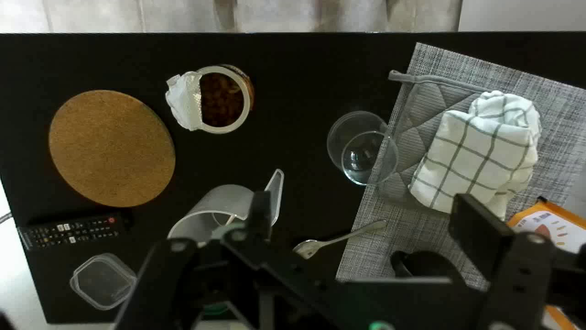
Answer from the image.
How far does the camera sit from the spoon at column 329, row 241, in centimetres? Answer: about 56.9 cm
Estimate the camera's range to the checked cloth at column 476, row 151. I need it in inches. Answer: about 18.0 in
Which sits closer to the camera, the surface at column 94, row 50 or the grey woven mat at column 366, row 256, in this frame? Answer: the surface at column 94, row 50
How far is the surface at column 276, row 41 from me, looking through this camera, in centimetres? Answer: about 46.4 cm
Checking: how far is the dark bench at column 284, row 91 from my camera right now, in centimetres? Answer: about 48.7 cm
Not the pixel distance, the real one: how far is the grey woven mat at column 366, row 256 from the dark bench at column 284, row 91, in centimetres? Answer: about 31.6 cm
